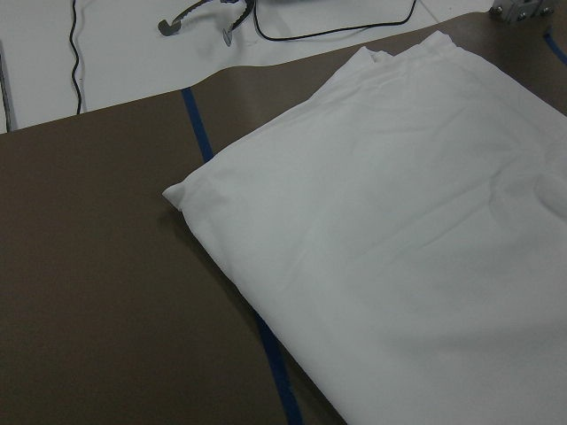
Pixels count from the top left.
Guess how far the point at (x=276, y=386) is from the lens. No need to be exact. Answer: 28 cm
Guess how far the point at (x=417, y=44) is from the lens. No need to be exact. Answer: 45 cm
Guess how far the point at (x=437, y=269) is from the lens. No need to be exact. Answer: 32 cm
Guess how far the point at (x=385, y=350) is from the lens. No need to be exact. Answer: 29 cm
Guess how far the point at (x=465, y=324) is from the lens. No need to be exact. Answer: 30 cm
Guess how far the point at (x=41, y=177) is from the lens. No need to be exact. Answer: 37 cm
